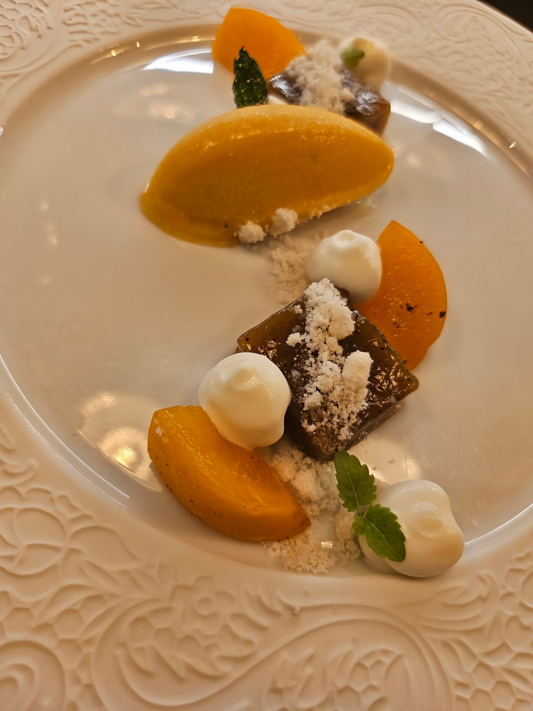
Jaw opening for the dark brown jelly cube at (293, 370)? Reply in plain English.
It measures about 3.6 centimeters.

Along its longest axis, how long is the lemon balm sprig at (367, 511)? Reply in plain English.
Somewhere around 2.9 centimeters.

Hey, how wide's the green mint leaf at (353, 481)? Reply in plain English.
roughly 0.9 centimeters

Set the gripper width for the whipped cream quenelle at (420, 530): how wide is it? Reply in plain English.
Around 2.3 centimeters, I'd say.

